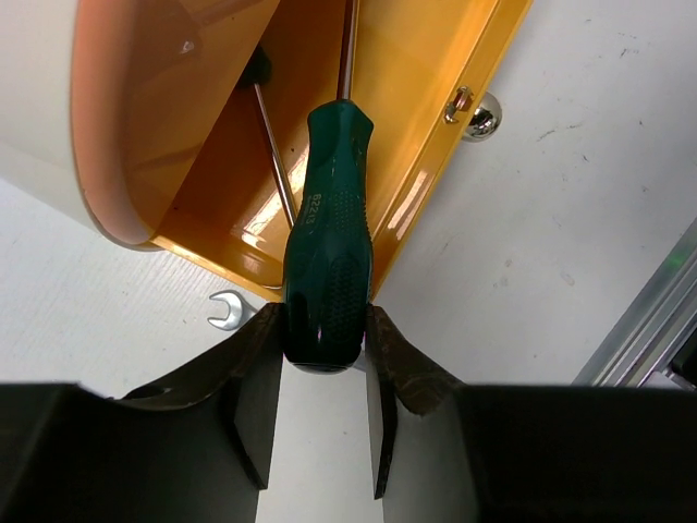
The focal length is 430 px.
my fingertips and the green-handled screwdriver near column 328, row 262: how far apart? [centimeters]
2.3

